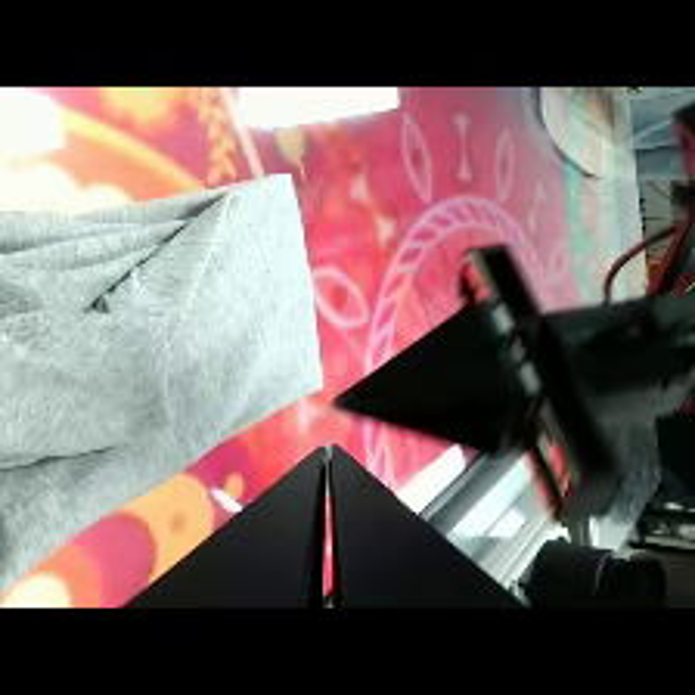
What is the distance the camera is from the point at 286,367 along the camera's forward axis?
0.53 meters

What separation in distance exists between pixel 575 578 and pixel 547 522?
0.10 metres

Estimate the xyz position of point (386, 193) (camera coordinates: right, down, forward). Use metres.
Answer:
(0.053, -0.139, 0.627)

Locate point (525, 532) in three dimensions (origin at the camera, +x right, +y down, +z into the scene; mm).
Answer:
(230, 197, 848)

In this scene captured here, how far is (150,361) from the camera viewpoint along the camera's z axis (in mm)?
426

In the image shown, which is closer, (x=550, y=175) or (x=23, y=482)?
(x=23, y=482)

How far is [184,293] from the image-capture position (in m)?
0.46

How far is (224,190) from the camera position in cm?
48.3

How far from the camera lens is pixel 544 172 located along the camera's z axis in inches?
34.55

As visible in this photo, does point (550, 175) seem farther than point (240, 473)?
Yes

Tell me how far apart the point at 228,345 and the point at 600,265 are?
71.8 centimetres

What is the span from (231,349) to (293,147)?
16.0cm

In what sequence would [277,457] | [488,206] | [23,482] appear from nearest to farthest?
[23,482]
[277,457]
[488,206]

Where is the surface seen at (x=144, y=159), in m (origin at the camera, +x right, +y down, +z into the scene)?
(-0.105, -0.117, 0.436)

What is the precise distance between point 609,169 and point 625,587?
22.96 inches

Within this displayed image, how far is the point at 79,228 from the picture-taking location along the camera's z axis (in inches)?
15.60

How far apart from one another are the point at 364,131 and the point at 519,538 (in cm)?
48.9

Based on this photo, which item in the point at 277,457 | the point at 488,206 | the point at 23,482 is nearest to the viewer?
the point at 23,482

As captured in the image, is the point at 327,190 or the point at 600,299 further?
the point at 600,299

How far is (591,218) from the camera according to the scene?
1.00 meters

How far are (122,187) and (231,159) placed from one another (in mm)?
90

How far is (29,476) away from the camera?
375mm

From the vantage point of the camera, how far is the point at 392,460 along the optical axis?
0.65 metres
